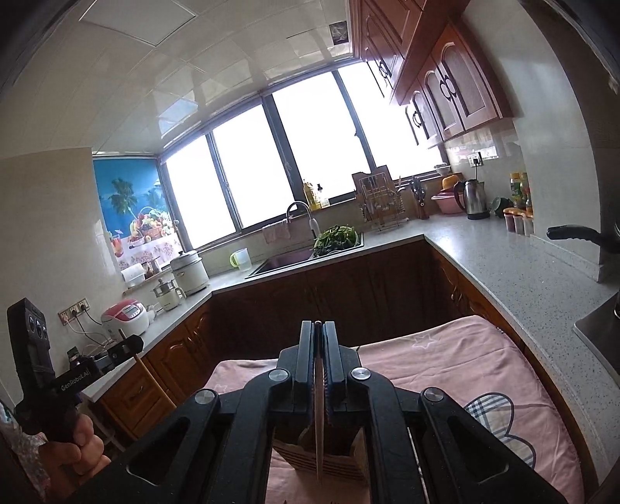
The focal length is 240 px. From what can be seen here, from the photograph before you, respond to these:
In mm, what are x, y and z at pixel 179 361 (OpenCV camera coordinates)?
(-770, 544, 1120)

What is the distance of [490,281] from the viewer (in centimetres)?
53.9

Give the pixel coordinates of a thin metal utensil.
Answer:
(319, 419)

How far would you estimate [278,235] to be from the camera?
1.914m

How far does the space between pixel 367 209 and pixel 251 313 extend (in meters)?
1.051

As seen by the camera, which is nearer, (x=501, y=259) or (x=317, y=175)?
(x=501, y=259)

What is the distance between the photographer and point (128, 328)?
993mm

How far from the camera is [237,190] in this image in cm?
210.2

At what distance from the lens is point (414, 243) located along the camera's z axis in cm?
121.4

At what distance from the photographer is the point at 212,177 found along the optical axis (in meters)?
2.084

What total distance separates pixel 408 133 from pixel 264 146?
1244 millimetres

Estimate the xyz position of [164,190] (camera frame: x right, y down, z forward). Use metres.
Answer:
(-1.621, -0.810, 2.113)

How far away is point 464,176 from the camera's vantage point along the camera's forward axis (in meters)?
1.439

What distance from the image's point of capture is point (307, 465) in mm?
271

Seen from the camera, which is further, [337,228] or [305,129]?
[305,129]

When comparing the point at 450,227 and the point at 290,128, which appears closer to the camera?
the point at 450,227

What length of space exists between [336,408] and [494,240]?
1015mm

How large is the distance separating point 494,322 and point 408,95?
1462mm
